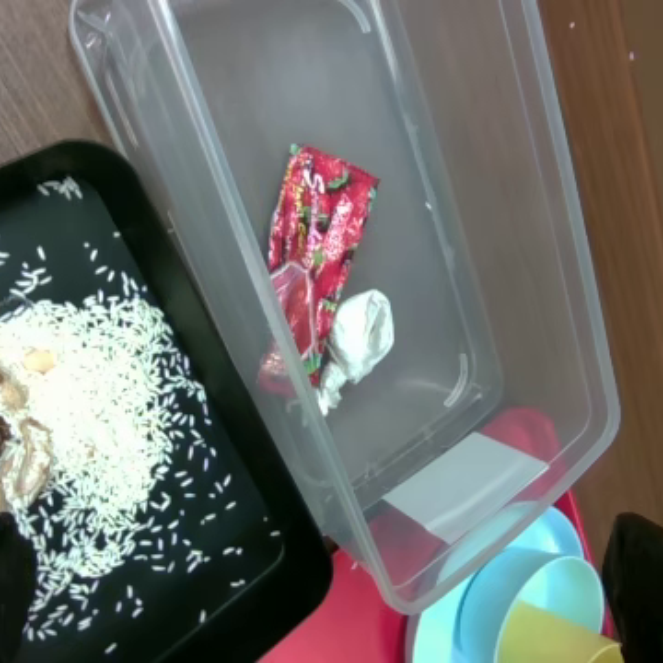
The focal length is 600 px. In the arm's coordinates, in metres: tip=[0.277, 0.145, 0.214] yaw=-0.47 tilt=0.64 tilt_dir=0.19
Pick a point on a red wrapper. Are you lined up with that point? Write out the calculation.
Red wrapper: pixel (328, 186)
Going straight down, the gripper lands at: (81, 365)
Offset right in the picture: about 0.129 m
Offset up in the picture: about 0.095 m
Picture right, in the arm's axes = (cos(yaw), sin(yaw)) = (cos(-0.47), sin(-0.47)) = (0.892, -0.453)
Picture up, in the arm's axes = (-sin(yaw), cos(yaw)) = (0.453, 0.892)
Move = offset right * picture right + offset up * picture up = 0.129 * (0.892, -0.453) + 0.095 * (0.453, 0.892) = (0.158, 0.026) m
Goal = tip + move = (0.277, 0.145) + (0.158, 0.026) = (0.435, 0.171) m
Distance to move = sqrt(0.158^2 + 0.026^2) = 0.160 m
Lined up (within 0.02 m)? 0.160 >= 0.02, so no
